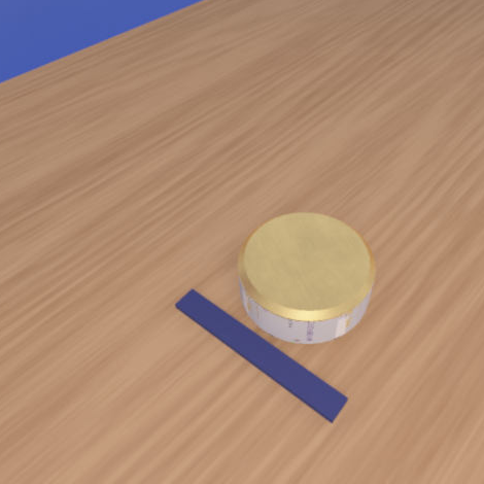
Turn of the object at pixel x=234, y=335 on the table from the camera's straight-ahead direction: 46°
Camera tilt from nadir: 41°
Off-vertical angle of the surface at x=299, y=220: 90°
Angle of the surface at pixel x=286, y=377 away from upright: 89°
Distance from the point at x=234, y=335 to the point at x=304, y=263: 6.1 cm
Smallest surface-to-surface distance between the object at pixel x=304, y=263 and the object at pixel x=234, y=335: 0.4 cm
